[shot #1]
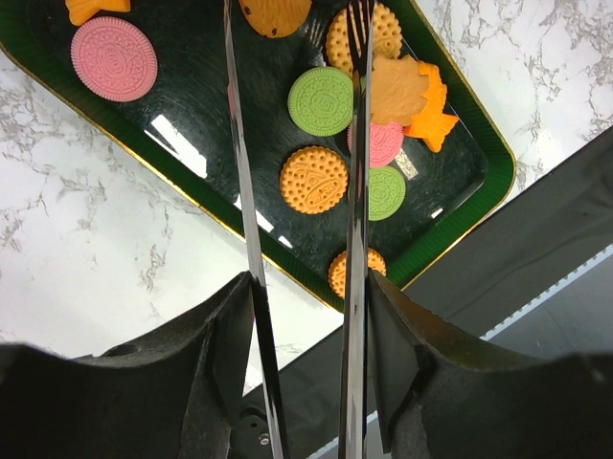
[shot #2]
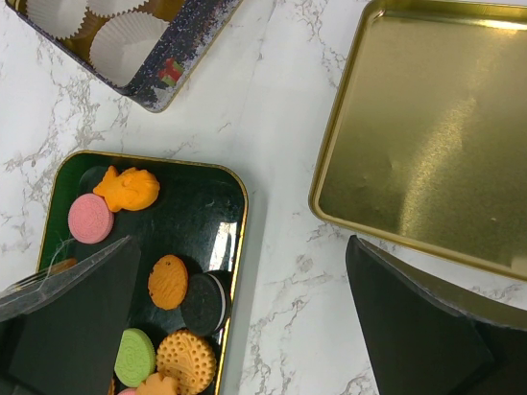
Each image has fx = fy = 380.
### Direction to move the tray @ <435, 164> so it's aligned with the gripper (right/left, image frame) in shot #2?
left

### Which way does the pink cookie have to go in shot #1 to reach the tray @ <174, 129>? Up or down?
down

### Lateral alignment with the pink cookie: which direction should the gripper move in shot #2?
left

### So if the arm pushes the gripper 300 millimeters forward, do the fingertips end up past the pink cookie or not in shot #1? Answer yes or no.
Yes.

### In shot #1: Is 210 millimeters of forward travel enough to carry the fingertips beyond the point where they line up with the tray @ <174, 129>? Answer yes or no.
Yes.

